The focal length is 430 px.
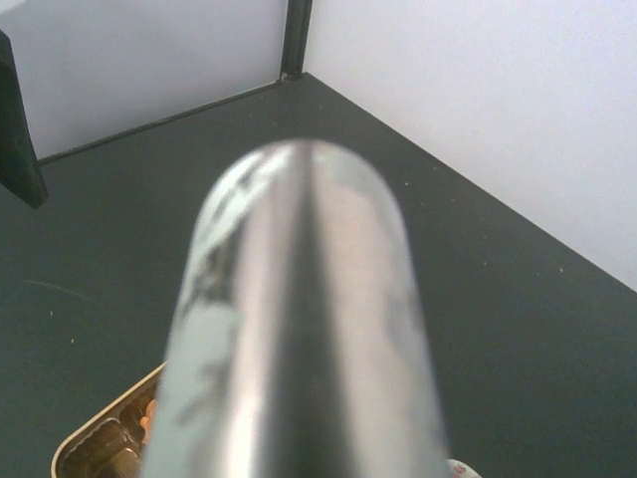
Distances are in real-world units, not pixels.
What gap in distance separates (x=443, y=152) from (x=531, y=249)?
0.621 ft

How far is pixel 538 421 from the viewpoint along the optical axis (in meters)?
0.39

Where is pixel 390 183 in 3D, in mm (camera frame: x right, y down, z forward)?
(94, -73, 583)

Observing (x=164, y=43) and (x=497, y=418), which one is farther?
(x=164, y=43)

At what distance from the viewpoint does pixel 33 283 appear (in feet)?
1.28

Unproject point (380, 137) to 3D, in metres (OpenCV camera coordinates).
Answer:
(0.091, -0.151, 0.653)

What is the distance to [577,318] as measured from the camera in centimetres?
48.1

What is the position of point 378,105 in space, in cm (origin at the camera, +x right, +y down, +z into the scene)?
(9.4, -21.3, 69.7)

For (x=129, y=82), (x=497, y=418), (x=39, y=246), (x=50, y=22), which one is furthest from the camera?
(x=129, y=82)

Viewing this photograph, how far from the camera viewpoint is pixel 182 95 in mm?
670

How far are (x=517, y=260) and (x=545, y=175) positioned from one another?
0.389 feet

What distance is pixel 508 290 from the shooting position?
49.1 cm

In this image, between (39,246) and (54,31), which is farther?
(54,31)

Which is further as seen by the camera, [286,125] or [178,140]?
[286,125]

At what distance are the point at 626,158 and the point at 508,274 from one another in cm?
17.1

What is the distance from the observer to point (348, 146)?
2.048 feet

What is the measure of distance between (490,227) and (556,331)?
0.482 ft

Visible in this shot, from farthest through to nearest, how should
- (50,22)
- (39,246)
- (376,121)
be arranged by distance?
1. (376,121)
2. (50,22)
3. (39,246)

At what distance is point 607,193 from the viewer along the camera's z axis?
0.52 m

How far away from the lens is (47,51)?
489 millimetres

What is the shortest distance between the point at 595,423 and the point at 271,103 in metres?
0.56

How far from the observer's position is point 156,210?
1.575 feet

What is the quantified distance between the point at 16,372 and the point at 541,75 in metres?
0.61
